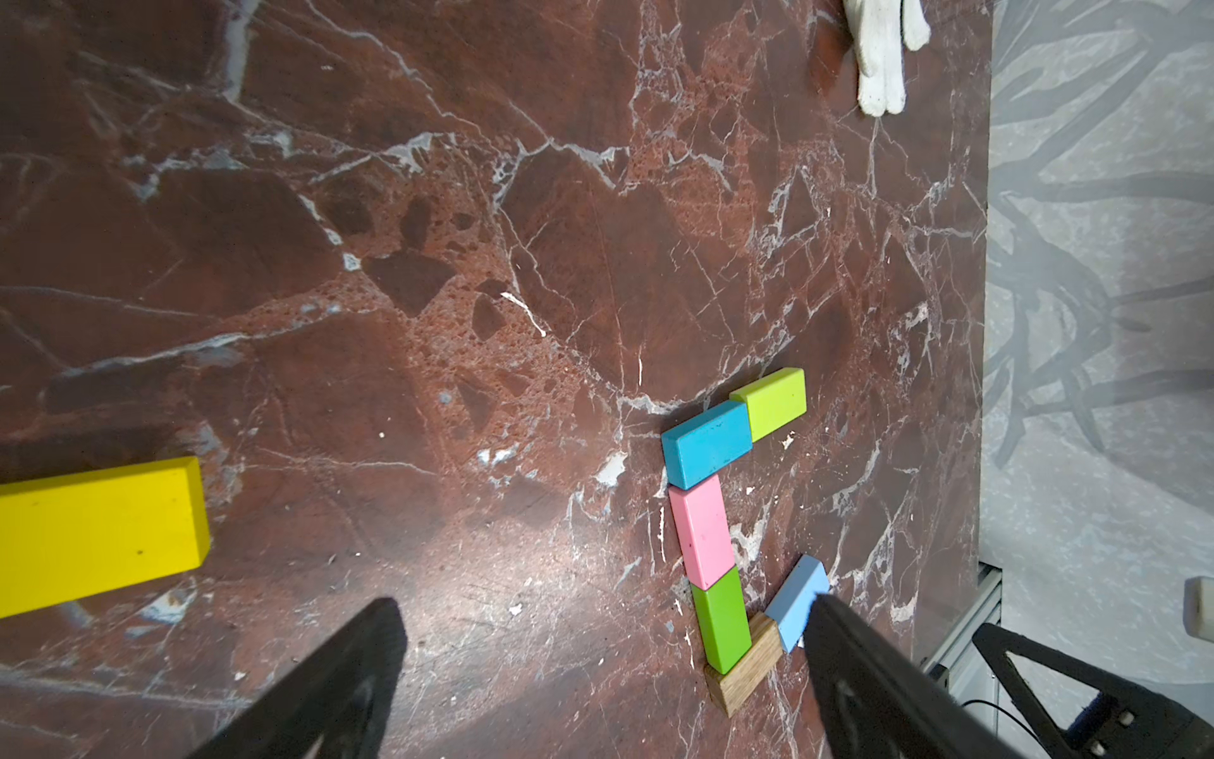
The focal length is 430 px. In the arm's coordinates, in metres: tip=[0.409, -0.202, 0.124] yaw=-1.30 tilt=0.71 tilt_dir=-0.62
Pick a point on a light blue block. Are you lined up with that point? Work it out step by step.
Light blue block: pixel (705, 444)
Where the gripper would land if lowered straight down: (465, 492)
Offset right in the image ~ 0.133 m
Offset up in the image ~ 0.007 m
Image right, in the arm's axes = (cos(yaw), sin(yaw)) = (cos(-1.30), sin(-1.30)) = (0.267, -0.964)
Image up, in the arm's axes = (-sin(yaw), cos(yaw)) = (0.964, 0.267)
Move = offset right * image right + offset up * image up = 0.133 * (0.267, -0.964) + 0.007 * (0.964, 0.267) = (0.042, -0.126) m
New position = tip + move = (0.409, -0.202) + (0.042, -0.126) = (0.451, -0.328) m
Distance to move = sqrt(0.042**2 + (-0.126)**2) = 0.133 m
Lined up (within 0.02 m)? 0.133 >= 0.02, so no
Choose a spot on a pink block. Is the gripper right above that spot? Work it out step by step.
Pink block: pixel (697, 504)
Where the gripper would land if lowered straight down: (465, 492)
Offset right in the image ~ 0.128 m
Offset up in the image ~ -0.026 m
Image right, in the arm's axes = (cos(yaw), sin(yaw)) = (cos(-1.30), sin(-1.30)) = (0.267, -0.964)
Image up, in the arm's axes = (-sin(yaw), cos(yaw)) = (0.964, 0.267)
Move = offset right * image right + offset up * image up = 0.128 * (0.267, -0.964) + (-0.026) * (0.964, 0.267) = (0.009, -0.130) m
New position = tip + move = (0.409, -0.202) + (0.009, -0.130) = (0.418, -0.332) m
Distance to move = sqrt(0.009**2 + (-0.130)**2) = 0.130 m
Lined up (within 0.02 m)? 0.130 >= 0.02, so no
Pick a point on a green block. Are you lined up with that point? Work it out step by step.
Green block: pixel (718, 602)
Where the gripper would land if lowered straight down: (465, 492)
Offset right in the image ~ 0.148 m
Offset up in the image ~ -0.087 m
Image right, in the arm's axes = (cos(yaw), sin(yaw)) = (cos(-1.30), sin(-1.30)) = (0.267, -0.964)
Image up, in the arm's axes = (-sin(yaw), cos(yaw)) = (0.964, 0.267)
Move = offset right * image right + offset up * image up = 0.148 * (0.267, -0.964) + (-0.087) * (0.964, 0.267) = (-0.044, -0.166) m
New position = tip + move = (0.409, -0.202) + (-0.044, -0.166) = (0.365, -0.368) m
Distance to move = sqrt((-0.044)**2 + (-0.166)**2) = 0.172 m
Lined up (within 0.02 m)? 0.172 >= 0.02, so no
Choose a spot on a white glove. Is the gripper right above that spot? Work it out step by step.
White glove: pixel (879, 83)
Where the gripper would land if lowered straight down: (465, 492)
Offset right in the image ~ 0.323 m
Offset up in the image ~ 0.257 m
Image right, in the arm's axes = (cos(yaw), sin(yaw)) = (cos(-1.30), sin(-1.30)) = (0.267, -0.964)
Image up, in the arm's axes = (-sin(yaw), cos(yaw)) = (0.964, 0.267)
Move = offset right * image right + offset up * image up = 0.323 * (0.267, -0.964) + 0.257 * (0.964, 0.267) = (0.334, -0.243) m
New position = tip + move = (0.409, -0.202) + (0.334, -0.243) = (0.743, -0.445) m
Distance to move = sqrt(0.334**2 + (-0.243)**2) = 0.413 m
Lined up (within 0.02 m)? 0.413 >= 0.02, so no
